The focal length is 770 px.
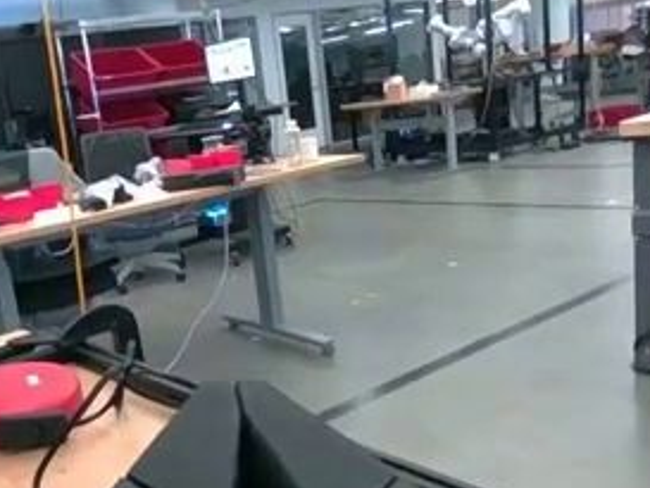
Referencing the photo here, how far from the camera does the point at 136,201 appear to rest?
8.065 feet

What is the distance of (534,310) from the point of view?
3207mm

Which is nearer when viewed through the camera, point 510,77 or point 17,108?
point 17,108

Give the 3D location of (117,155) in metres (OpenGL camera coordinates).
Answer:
(-0.846, 0.363, -3.069)

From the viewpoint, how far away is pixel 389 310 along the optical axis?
3.350 metres

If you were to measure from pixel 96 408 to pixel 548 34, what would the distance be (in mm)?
5669

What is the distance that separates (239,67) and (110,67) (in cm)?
84.9

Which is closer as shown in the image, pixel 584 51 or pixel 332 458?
pixel 332 458

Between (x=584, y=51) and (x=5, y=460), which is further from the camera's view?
(x=584, y=51)

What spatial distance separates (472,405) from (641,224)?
2.250 ft

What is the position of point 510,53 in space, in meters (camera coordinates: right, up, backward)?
(1.247, 1.329, -5.849)

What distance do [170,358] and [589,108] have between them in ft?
13.769

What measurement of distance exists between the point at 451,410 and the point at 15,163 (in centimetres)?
190.9

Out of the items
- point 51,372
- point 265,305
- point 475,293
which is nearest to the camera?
point 51,372

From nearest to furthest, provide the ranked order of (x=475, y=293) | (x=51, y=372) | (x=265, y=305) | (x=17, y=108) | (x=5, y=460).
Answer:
1. (x=5, y=460)
2. (x=51, y=372)
3. (x=265, y=305)
4. (x=475, y=293)
5. (x=17, y=108)

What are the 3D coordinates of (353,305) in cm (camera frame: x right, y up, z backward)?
(10.7, -27.2, -345.3)

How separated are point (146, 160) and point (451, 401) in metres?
1.544

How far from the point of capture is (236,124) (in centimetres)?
306.5

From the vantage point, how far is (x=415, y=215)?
5.069m

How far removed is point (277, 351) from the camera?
2.977m

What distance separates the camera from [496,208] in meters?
5.036

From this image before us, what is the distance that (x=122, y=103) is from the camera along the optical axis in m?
4.637

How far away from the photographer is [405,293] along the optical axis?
354.7 centimetres
